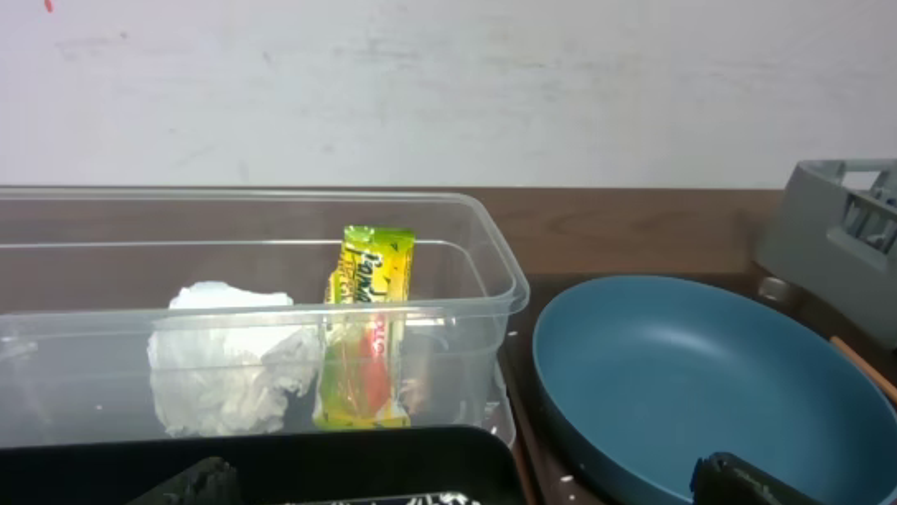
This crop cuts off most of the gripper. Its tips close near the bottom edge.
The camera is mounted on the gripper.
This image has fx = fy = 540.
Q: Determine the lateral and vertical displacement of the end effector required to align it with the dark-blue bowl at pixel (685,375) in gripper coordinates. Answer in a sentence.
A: The in-plane displacement from the gripper axis to the dark-blue bowl at pixel (685,375) amounts to 6.0 inches to the right and 5.5 inches down.
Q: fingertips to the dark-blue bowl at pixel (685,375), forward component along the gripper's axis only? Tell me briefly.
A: About 9.2 inches.
